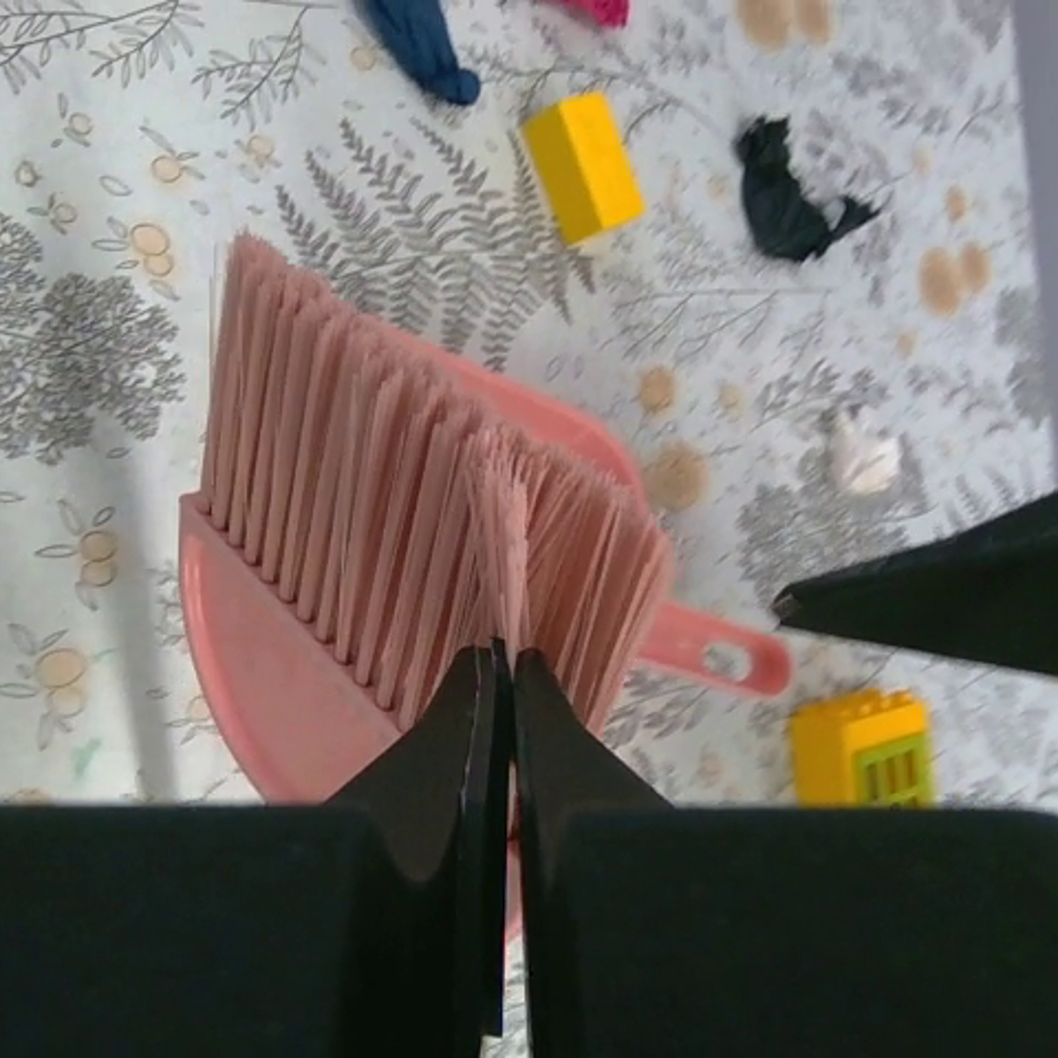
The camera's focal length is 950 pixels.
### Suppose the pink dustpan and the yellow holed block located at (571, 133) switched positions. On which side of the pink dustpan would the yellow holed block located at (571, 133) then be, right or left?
left

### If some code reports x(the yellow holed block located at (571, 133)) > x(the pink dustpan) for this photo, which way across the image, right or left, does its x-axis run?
right

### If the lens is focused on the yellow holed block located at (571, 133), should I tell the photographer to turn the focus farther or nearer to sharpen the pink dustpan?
nearer

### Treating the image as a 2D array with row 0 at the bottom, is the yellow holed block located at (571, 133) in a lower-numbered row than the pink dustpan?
no

